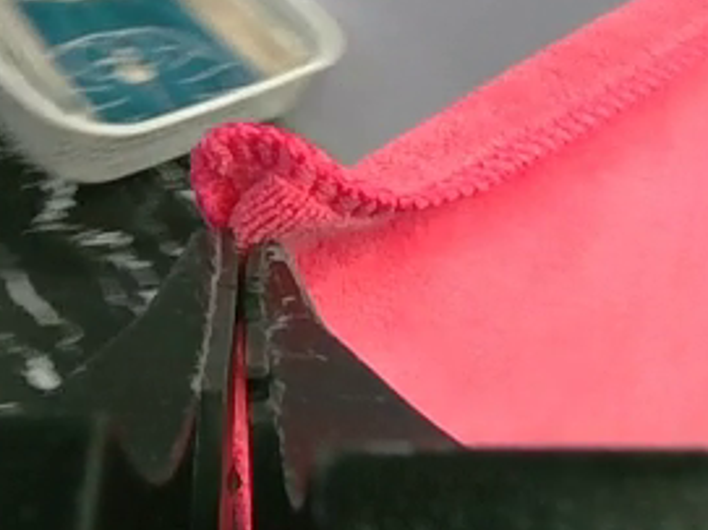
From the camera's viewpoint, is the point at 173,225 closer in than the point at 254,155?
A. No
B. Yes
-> A
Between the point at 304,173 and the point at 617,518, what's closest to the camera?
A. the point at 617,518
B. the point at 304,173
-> A
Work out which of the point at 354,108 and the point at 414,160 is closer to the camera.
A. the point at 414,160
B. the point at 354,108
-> A
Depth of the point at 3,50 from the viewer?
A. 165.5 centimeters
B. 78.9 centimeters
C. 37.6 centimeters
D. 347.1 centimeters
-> B
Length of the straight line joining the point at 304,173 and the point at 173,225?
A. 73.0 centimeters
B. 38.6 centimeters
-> A
